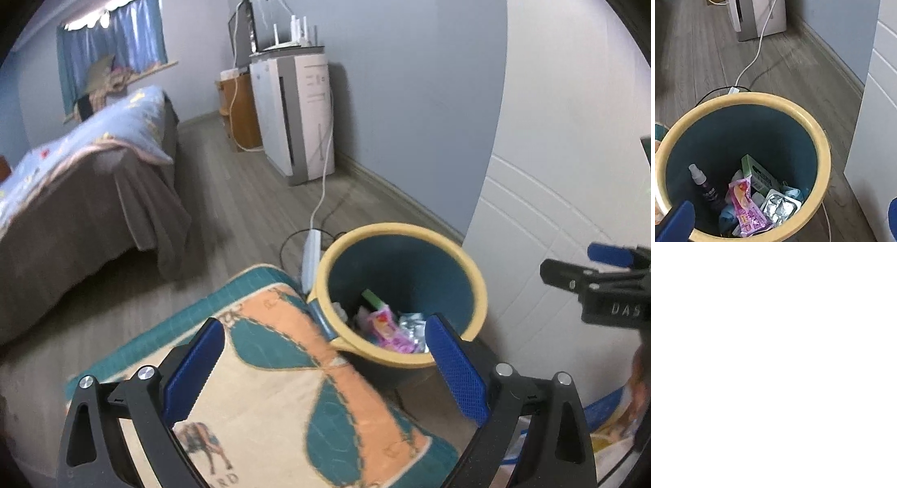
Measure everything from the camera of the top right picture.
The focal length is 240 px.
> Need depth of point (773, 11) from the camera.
997 mm from the camera.
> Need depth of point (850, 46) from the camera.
692 mm from the camera.
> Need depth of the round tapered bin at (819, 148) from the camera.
329 mm from the camera.
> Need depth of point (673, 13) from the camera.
1487 mm from the camera.
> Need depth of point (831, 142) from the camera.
651 mm from the camera.
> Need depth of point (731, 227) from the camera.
416 mm from the camera.
